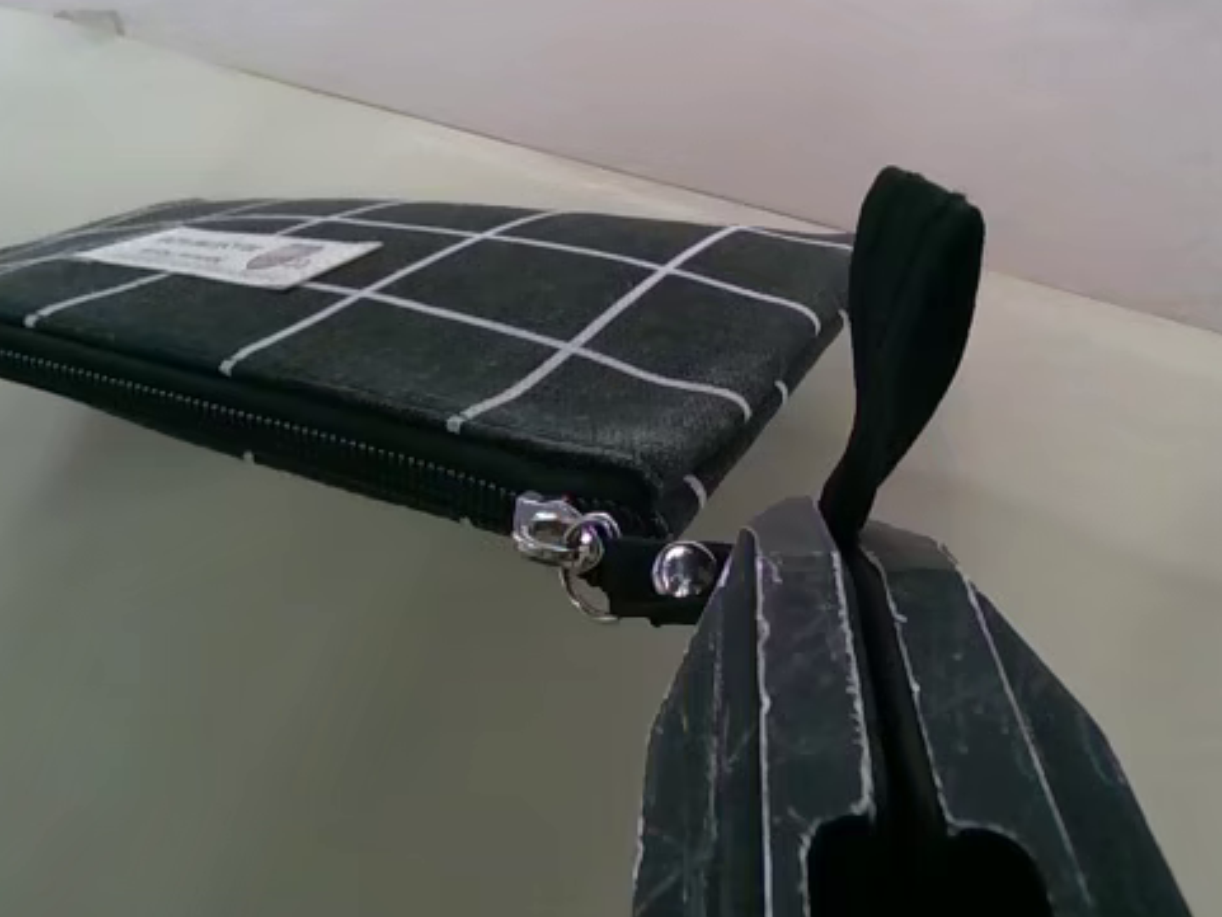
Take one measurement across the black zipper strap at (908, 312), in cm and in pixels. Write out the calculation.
Real span ≈ 2.6 cm
Edges: (882, 483), (929, 182)
Span in the image = √((929 - 882)² + (483 - 182)²) = 305 px
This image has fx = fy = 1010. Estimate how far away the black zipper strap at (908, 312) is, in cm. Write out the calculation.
Distance = focal length × real span / span in the image = 1010 × 2.6 / 305 = 8.6 cm
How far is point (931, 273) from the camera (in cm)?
8.4
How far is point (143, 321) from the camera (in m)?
0.144
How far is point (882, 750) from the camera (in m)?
0.062
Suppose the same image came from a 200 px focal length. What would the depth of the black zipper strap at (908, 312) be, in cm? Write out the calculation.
Distance = focal length × real span / span in the image = 200 × 2.6 / 305 = 1.7 cm
